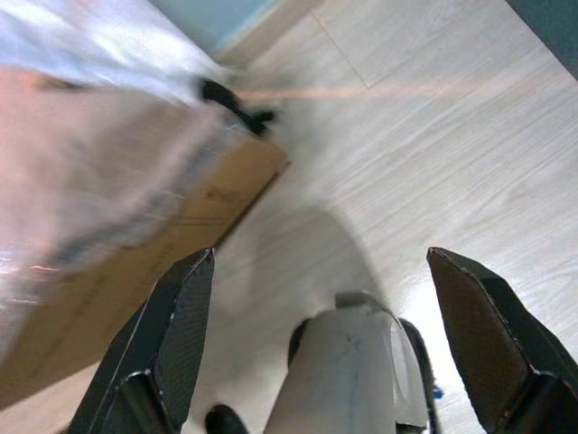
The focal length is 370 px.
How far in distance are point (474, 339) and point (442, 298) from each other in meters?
0.020

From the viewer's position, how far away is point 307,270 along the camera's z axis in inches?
22.82

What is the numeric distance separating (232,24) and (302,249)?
14.78 inches

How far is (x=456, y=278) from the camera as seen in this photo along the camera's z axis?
95 millimetres

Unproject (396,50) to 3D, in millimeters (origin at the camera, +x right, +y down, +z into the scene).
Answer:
(165, -248, 566)

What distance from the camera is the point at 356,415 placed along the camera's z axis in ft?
0.506

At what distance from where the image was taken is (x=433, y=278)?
11.0 centimetres

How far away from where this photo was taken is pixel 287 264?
0.589m

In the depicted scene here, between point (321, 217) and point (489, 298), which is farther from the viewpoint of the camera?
point (321, 217)

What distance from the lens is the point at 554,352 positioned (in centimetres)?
7.0

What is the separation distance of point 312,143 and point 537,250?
1.155 feet

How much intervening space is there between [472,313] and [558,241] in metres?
0.502

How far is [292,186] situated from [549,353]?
21.01 inches

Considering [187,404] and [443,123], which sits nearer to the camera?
[187,404]

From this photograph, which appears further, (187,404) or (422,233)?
(422,233)

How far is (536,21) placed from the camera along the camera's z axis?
50.1 cm

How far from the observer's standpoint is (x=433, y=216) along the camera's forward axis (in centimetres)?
52.5

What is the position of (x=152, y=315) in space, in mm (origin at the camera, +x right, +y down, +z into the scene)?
(-29, 22, 78)

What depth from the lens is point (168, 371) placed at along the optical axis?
74mm

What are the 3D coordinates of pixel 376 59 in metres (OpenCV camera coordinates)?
(0.137, -0.238, 0.575)
